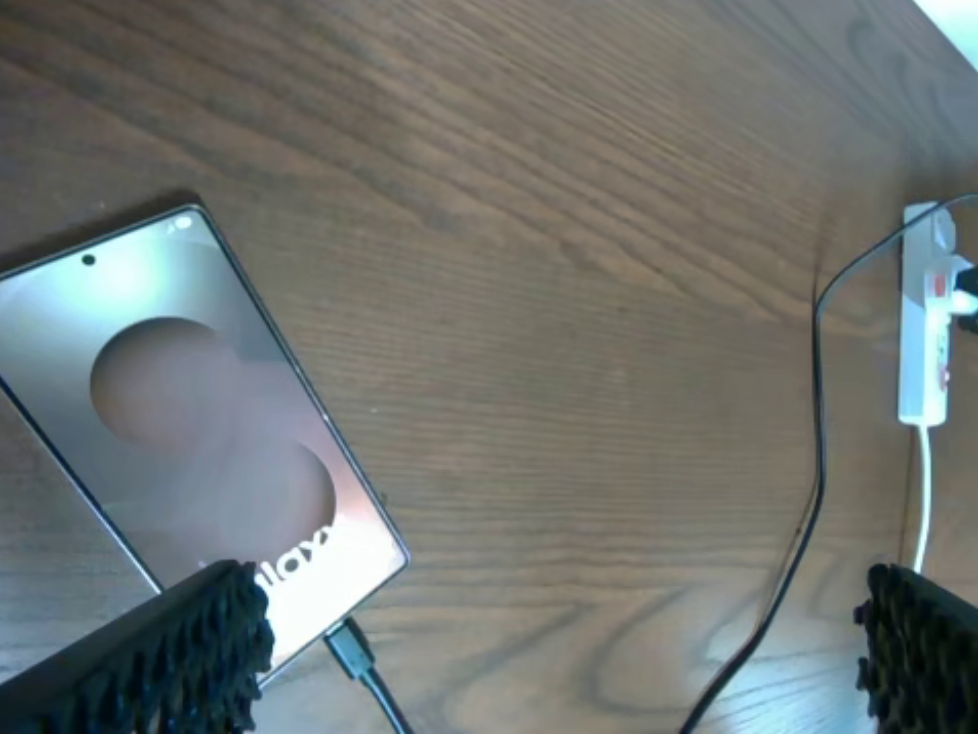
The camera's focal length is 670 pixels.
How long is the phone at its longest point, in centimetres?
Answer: 16.0
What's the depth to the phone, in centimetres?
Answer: 21.5
